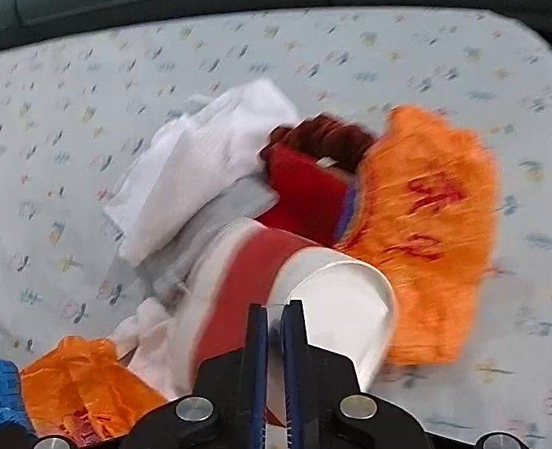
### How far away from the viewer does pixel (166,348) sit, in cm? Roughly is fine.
It's about 26 centimetres away.

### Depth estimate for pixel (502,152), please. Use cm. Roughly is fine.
I'd estimate 30 centimetres.

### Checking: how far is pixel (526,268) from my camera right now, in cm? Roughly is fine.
Estimated at 25 centimetres.

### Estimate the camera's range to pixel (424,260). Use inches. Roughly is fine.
9 inches, roughly.

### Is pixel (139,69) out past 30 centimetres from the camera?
Yes

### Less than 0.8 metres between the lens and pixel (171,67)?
Yes

